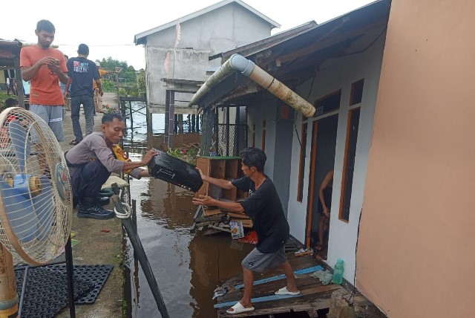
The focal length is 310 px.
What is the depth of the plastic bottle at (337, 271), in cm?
446.5
